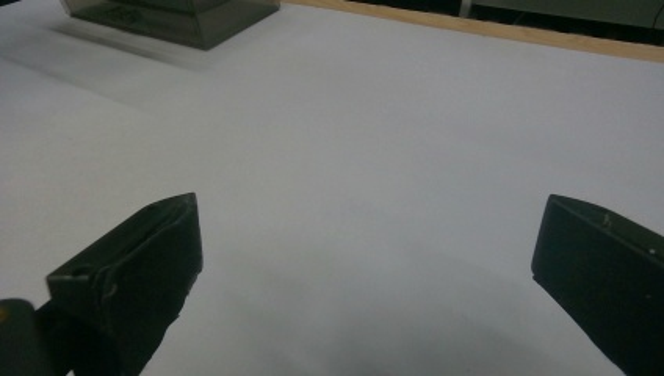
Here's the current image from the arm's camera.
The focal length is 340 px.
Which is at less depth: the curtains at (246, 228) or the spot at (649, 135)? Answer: No curtains visible.
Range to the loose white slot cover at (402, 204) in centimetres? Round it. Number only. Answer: Not in the image.
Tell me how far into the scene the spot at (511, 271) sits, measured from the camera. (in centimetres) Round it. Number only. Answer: 16
